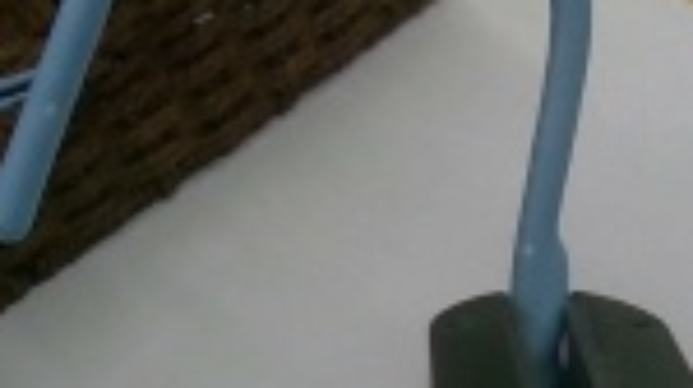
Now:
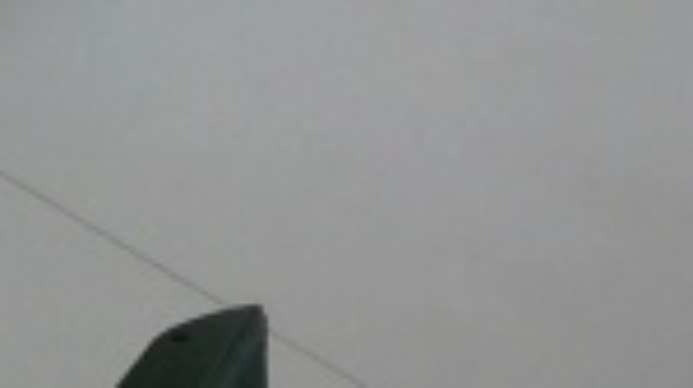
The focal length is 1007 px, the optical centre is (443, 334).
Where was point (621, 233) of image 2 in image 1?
out of view
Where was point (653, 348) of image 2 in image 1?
out of view
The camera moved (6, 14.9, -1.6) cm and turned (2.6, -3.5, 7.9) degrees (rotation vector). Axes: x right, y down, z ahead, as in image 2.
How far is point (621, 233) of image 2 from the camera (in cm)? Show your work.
Match in image 1: out of view, so can't triangulate
Estimated depth ≈ 20.4 cm
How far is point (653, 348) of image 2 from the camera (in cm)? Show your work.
Match in image 1: out of view, so can't triangulate
Estimated depth ≈ 18.7 cm
